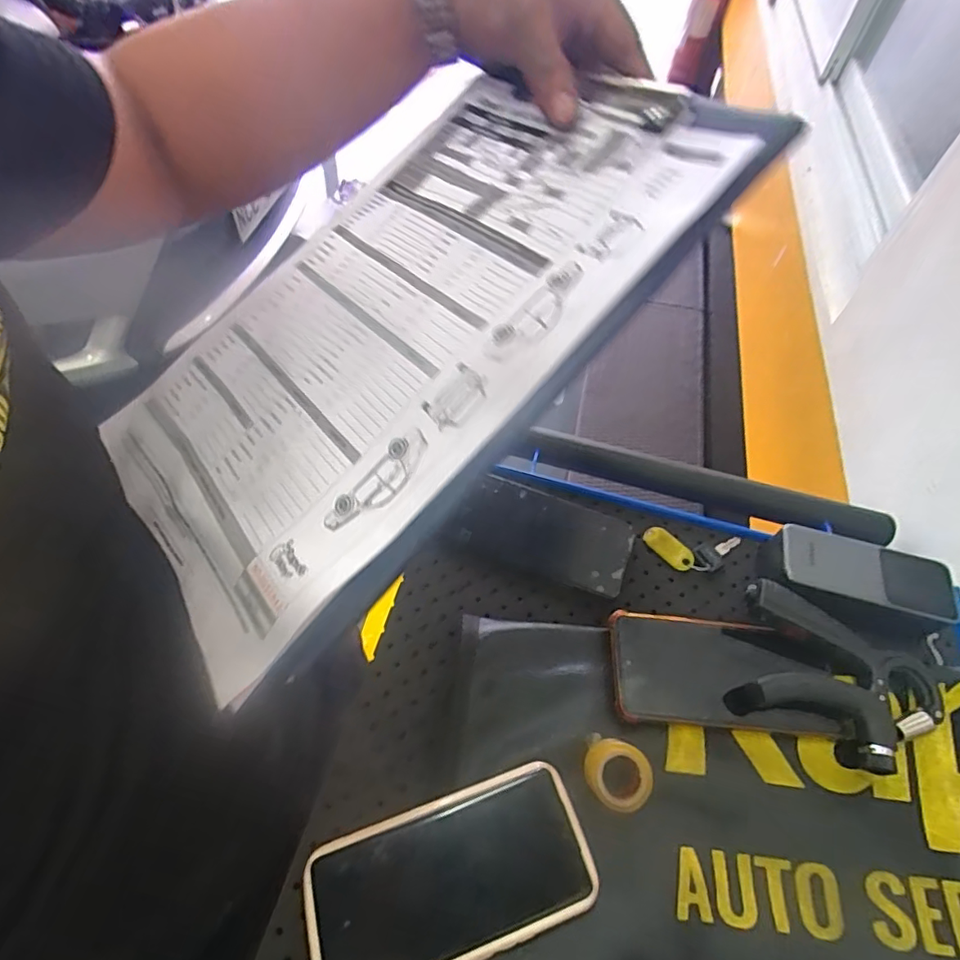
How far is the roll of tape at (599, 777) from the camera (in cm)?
35.8
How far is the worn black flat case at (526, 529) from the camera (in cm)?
48.0
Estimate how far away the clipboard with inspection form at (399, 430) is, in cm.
30.0
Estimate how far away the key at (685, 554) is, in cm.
47.8
